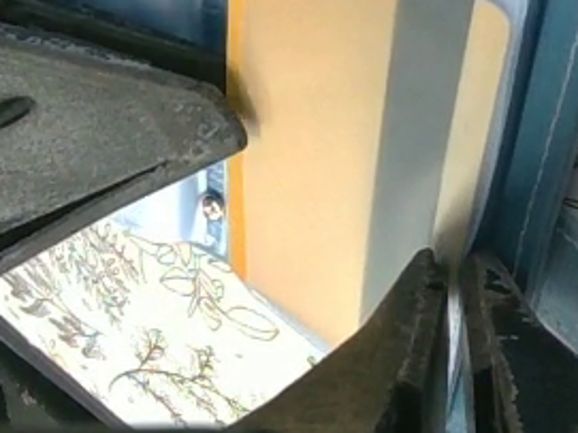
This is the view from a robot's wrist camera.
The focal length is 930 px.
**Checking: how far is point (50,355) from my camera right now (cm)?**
Around 35.6 cm

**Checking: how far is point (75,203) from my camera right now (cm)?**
Around 17.0 cm

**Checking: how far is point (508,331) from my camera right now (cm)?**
Around 10.4 cm

